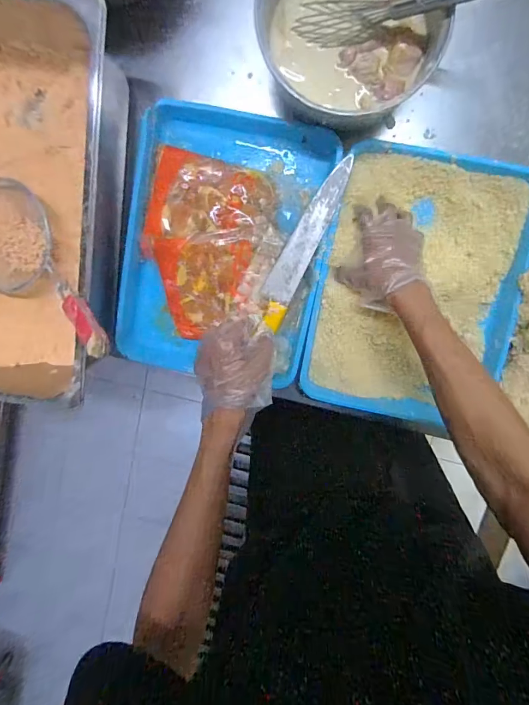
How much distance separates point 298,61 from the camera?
1.599ft

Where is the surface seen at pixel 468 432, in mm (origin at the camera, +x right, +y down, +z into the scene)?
(221, 82, 413)

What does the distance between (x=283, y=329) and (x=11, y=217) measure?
1.616 feet

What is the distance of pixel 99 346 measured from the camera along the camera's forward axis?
0.434 metres

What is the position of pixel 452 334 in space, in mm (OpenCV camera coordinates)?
(225, -25, 440)

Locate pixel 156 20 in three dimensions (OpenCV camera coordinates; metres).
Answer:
(-0.165, -0.511, 0.524)

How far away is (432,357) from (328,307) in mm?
188

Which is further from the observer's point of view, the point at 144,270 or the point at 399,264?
the point at 144,270

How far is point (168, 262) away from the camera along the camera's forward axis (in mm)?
584

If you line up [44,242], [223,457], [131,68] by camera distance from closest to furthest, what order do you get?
[223,457] → [131,68] → [44,242]

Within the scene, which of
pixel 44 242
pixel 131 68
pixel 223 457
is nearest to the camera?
pixel 223 457

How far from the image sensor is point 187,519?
45.2 cm

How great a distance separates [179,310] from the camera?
621 millimetres

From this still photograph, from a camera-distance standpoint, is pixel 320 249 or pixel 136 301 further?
pixel 136 301

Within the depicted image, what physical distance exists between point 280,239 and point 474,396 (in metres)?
0.343

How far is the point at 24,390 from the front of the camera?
0.652m

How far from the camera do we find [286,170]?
22.07 inches

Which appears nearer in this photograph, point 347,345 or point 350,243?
point 350,243

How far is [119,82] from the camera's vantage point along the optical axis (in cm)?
51.9

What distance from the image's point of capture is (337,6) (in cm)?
45.3

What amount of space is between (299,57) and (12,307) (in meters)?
0.598

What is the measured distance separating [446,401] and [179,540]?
33.7 centimetres

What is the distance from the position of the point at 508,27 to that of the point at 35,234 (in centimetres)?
98.1
